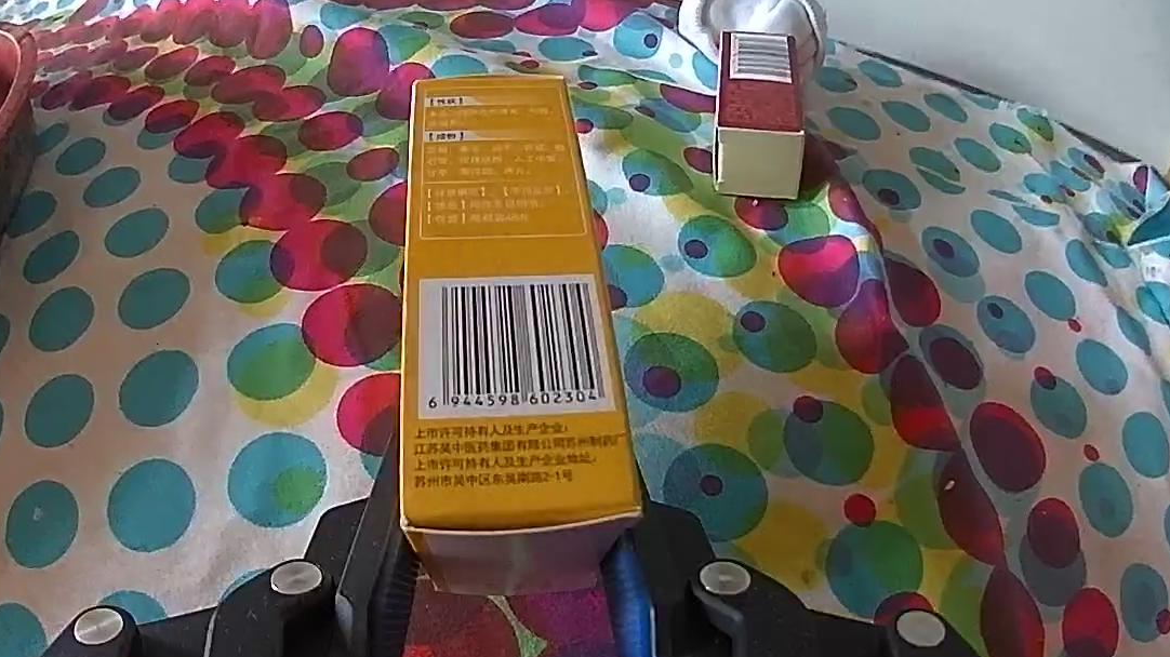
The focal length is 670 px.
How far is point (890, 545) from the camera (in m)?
0.13
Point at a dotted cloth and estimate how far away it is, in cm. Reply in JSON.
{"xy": [904, 386], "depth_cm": 14.8}
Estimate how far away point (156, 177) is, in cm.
22.4
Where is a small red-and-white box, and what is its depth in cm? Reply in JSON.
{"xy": [760, 122], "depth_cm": 19.2}
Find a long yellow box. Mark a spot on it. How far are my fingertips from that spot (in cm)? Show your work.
Where the fingertips would meet: at (514, 467), depth ~ 12.9 cm
Long yellow box: at (520, 478), depth ~ 8.0 cm
Forward = object depth - fingertip depth = 8.0 - 12.9 = -4.9 cm
Right of the fingertips ~ 0.0 cm
Down from the fingertips ~ -1.3 cm
Distance = sqrt(forward**2 + right**2 + down**2) = sqrt((-4.9)**2 + 0.0**2 + (-1.3)**2) = 5.1 cm
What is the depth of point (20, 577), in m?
0.12
